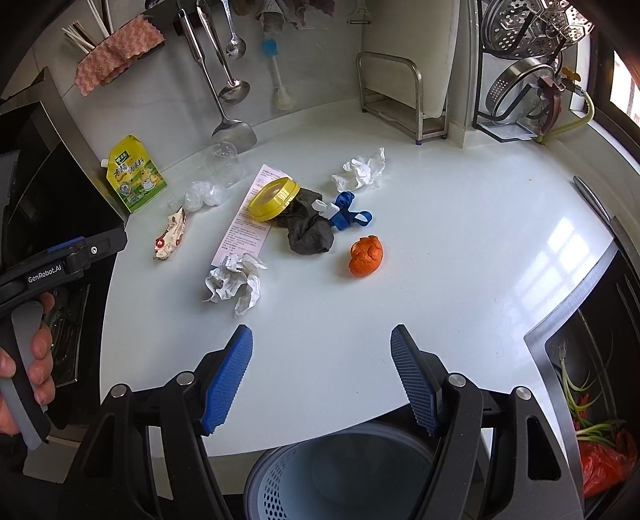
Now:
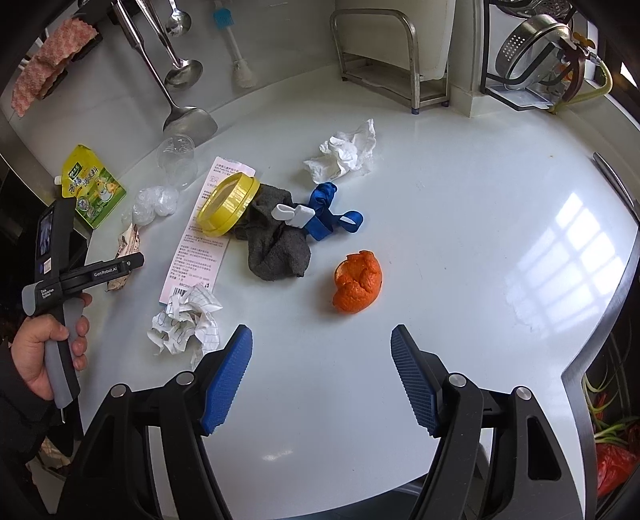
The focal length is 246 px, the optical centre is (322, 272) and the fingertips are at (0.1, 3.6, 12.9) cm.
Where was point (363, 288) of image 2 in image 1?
[370, 257]
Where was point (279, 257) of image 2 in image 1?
[313, 237]
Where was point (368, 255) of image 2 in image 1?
[374, 238]
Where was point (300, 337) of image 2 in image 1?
[322, 294]
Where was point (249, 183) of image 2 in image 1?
[293, 186]
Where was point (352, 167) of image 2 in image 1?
[366, 182]
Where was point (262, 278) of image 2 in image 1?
[297, 252]
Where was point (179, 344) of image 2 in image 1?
[230, 291]
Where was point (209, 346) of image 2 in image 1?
[253, 296]
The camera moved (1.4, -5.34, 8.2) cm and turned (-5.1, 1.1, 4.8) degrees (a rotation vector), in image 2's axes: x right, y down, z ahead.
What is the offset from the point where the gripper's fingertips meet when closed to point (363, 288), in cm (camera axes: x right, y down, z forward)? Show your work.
Match in image 1: (370, 257)
Lens distortion: small
Corrected for the turn = (370, 257) rotated by (5.1, -1.1, -4.8) degrees = (363, 231)
Parallax in y = 231 - 288 = -57 px
Pixels from centre = 231 - 272 = -41 px
Depth = (focal length × move down - pixels from centre × move ahead) / parallax = (246 × (-5.34) - (-41) × 8.2) / (-57) = (-1313.64 - (-336.2)) / (-57) = -977.44 / (-57) = 17.1 cm
Right of the camera = (x - centre x) × depth / focal length = (363 - 322) × 17.1 / 246 = 2.9 cm
Down from the camera = (y - centre y) × depth / focal length = (288 - 272) × 17.1 / 246 = 1.1 cm
Offset = (right, down, depth) - fingertips = (2.9, 1.1, 17.1) - (0.1, 3.6, 12.9) = (2.8, -2.5, 4.2) cm
Would closing now pinch that exact spot? no
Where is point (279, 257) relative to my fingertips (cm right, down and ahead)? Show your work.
Match in image 1: (313, 237)
Lens distortion: small
Corrected for the turn = (313, 237) rotated by (5.1, -1.1, -4.8) degrees = (304, 215)
Parallax in y = 215 - 257 = -42 px
Pixels from centre = 215 - 272 = -57 px
Depth = (focal length × move down - pixels from centre × move ahead) / parallax = (246 × (-5.34) - (-57) × 8.2) / (-42) = (-1313.64 - (-467.4)) / (-42) = -846.24 / (-42) = 20.1 cm
Right of the camera = (x - centre x) × depth / focal length = (279 - 322) × 20.1 / 246 = -3.5 cm
Down from the camera = (y - centre y) × depth / focal length = (257 - 272) × 20.1 / 246 = -1.2 cm
Offset = (right, down, depth) - fingertips = (-3.5, -1.2, 20.1) - (0.1, 3.6, 12.9) = (-3.6, -4.8, 7.2) cm
Would closing now pinch that exact spot? no
